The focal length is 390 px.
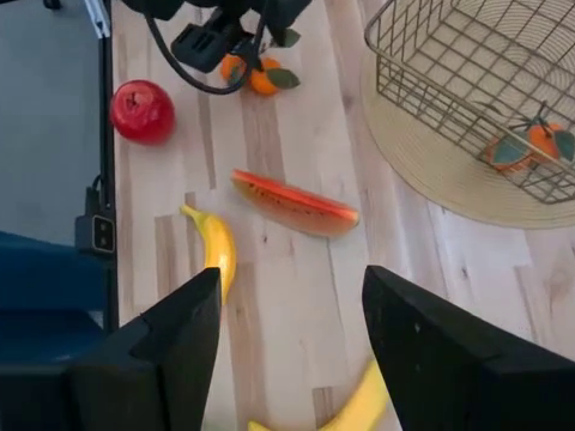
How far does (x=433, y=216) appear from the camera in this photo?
18.64 inches

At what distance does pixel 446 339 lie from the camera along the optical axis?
0.070 m

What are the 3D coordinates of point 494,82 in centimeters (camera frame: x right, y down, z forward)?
(25.5, -16.6, 50.4)

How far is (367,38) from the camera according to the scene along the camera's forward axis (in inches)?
15.34

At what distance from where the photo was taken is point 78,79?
1.531m

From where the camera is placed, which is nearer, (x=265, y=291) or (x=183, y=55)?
(x=183, y=55)

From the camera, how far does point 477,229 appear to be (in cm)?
46.6

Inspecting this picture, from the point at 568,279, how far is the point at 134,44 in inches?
24.96

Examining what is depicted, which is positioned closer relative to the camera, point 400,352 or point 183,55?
point 400,352

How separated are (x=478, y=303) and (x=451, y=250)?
64 millimetres

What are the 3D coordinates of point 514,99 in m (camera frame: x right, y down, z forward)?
(0.275, -0.141, 0.497)

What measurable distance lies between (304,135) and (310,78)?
0.272ft

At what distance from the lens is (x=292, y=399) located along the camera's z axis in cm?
44.2

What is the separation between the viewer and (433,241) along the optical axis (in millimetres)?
467

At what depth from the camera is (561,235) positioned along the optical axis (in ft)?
1.500

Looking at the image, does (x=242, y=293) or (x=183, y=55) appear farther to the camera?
(x=242, y=293)

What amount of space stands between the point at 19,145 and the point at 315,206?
5.146ft

